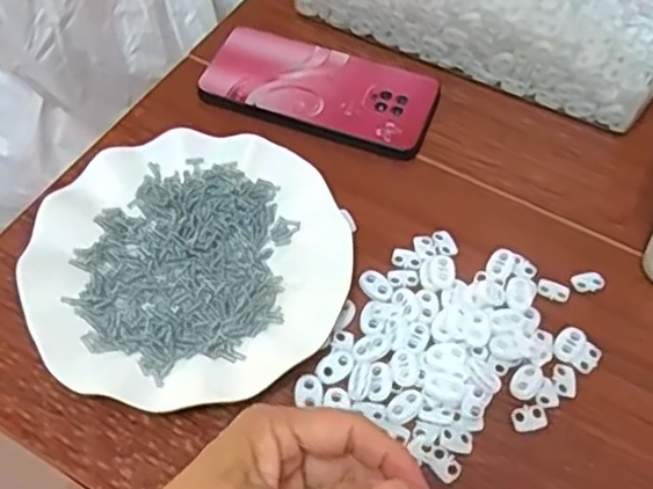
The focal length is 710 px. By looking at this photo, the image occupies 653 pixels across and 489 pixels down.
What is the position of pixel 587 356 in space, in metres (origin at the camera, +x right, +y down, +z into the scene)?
(0.149, 0.064, 0.408)

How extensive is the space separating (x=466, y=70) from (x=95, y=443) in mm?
358

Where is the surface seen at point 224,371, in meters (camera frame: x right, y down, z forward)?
(-0.055, 0.068, 0.384)

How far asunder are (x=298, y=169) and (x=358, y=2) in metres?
0.161

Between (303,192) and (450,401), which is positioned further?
(303,192)

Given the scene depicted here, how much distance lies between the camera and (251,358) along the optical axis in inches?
15.35

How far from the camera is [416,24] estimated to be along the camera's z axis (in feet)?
1.712

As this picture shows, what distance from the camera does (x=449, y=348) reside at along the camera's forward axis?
0.399m

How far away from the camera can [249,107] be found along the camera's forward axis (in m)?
0.506

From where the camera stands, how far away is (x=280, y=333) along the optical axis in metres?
0.402

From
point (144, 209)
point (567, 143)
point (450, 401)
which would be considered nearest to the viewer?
point (450, 401)

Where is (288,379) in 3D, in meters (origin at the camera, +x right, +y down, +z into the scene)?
(-0.021, 0.073, 0.384)

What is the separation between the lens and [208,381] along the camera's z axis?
380 millimetres

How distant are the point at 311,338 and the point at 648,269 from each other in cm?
21.4

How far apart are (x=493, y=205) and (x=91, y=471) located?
29.2 cm

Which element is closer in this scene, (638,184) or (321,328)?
(321,328)

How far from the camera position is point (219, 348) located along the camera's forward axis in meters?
0.396

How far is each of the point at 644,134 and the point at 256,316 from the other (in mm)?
305

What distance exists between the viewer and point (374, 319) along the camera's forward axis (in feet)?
1.357

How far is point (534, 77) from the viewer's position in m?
0.505

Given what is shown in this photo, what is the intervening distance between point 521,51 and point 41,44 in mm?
471

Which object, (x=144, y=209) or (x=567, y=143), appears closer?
(x=144, y=209)

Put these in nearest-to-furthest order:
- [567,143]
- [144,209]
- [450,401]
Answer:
[450,401]
[144,209]
[567,143]
